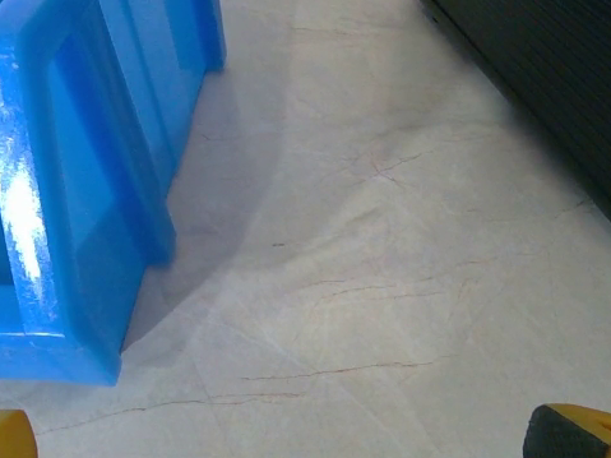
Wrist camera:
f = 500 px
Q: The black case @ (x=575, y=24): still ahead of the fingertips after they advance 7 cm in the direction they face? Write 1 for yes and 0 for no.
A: 1
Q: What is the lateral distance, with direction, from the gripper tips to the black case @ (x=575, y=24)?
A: 10.6 cm right
